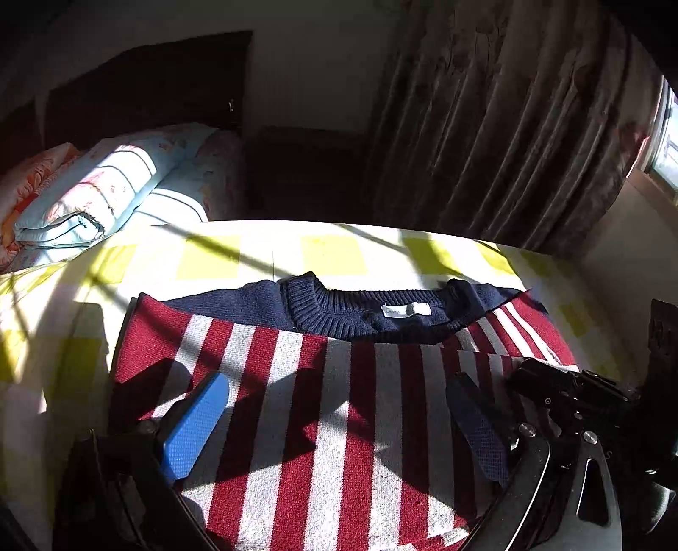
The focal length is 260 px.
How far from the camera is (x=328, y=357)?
15.9cm

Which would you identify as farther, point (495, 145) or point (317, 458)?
point (495, 145)

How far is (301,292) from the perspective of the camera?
0.633 ft

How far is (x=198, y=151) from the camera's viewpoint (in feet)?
2.751

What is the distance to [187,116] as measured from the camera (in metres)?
0.973

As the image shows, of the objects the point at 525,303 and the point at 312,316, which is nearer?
the point at 312,316

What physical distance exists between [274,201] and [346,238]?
1.154m

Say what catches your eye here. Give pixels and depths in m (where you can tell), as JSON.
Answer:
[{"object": "striped sweater", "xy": [339, 407], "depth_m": 0.138}, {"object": "hem", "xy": [423, 538]}]

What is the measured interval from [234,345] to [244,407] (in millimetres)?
42

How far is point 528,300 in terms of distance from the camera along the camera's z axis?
0.247 metres

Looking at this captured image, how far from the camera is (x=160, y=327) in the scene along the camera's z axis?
14.4cm

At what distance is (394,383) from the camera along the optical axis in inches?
5.99

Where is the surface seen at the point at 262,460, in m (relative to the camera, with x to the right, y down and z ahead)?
(-0.039, 0.084, 0.111)

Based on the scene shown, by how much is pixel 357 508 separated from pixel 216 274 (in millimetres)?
198

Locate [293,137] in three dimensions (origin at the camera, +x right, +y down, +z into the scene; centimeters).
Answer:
(-23.6, -82.1, 116.0)

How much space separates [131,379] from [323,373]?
122 mm

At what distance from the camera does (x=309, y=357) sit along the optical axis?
157mm
